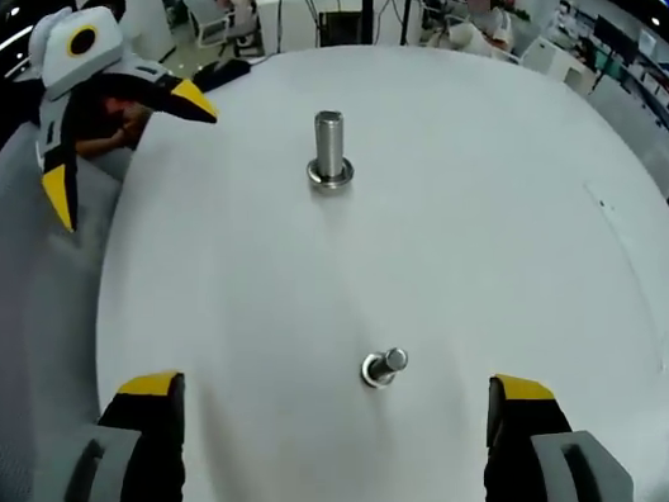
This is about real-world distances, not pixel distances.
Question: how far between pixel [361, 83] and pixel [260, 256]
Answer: 29.5cm

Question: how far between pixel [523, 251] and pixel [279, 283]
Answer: 20.0cm

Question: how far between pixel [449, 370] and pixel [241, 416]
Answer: 13.0cm

